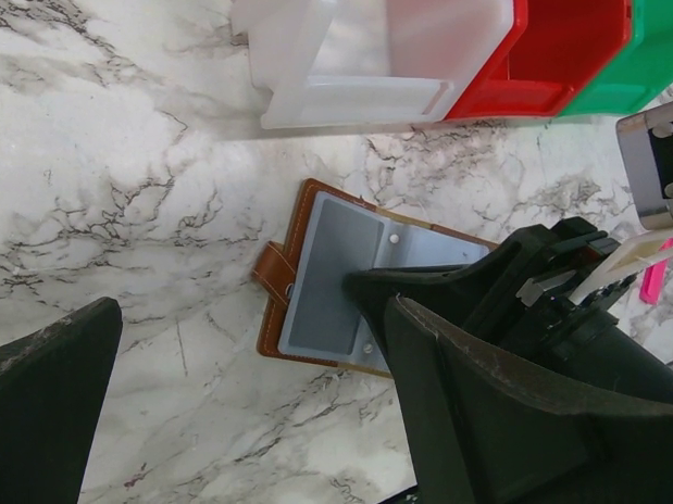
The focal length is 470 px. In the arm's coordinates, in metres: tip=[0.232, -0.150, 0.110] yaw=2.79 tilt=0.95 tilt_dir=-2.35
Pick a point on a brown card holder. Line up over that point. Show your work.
Brown card holder: pixel (277, 262)
Spot straight below the gripper: (160, 280)
Offset right in the picture ≈ 0.064 m
Offset up in the picture ≈ 0.008 m
Picture right, in the arm's axes = (cos(yaw), sin(yaw)) = (cos(2.79), sin(2.79)) = (-0.939, 0.344)
Picture up, in the arm's axes = (-sin(yaw), cos(yaw)) = (-0.344, -0.939)
Move = offset right × picture right + offset up × picture up = 0.064 × (-0.939, 0.344) + 0.008 × (-0.344, -0.939) = (-0.063, 0.015) m
New position = tip + move = (0.232, -0.150) + (-0.063, 0.015) = (0.169, -0.135) m
Length of the move = √((-0.063)² + 0.015²) = 0.065 m
Already lined up (within 0.02 m)? 0.065 ≥ 0.02, so no
